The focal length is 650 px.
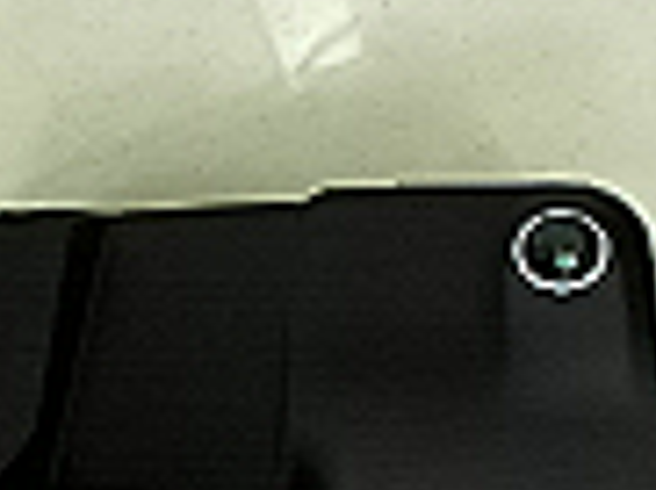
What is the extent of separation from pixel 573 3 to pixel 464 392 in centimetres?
55.0

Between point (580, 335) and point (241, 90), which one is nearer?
point (580, 335)

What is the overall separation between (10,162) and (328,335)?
632mm

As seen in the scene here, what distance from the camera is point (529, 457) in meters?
0.404

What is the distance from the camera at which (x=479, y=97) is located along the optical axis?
76.5cm

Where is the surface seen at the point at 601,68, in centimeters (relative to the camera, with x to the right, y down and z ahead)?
(29.2, -19.0, 75.9)

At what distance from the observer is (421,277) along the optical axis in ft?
1.461

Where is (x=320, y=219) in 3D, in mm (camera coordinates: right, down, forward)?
(-6, -18, 471)

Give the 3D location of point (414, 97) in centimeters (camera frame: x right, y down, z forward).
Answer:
(9.7, -17.1, 78.4)

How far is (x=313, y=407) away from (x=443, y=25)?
1.783 feet

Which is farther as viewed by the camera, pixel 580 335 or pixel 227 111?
pixel 227 111

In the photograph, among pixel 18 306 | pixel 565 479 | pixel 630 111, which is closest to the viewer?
pixel 565 479

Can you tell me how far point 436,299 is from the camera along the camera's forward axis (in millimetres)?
440

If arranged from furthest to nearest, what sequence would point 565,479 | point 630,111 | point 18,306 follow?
point 630,111, point 18,306, point 565,479

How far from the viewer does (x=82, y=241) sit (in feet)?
1.709

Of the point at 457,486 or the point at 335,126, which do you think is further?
the point at 335,126

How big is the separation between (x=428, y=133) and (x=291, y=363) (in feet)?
1.360

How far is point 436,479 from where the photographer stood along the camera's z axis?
40.3cm

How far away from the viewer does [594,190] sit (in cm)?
44.3

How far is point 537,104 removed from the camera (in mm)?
756

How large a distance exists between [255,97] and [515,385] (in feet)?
1.740

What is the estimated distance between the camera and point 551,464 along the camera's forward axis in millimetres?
401

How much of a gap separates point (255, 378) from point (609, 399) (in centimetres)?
22.6
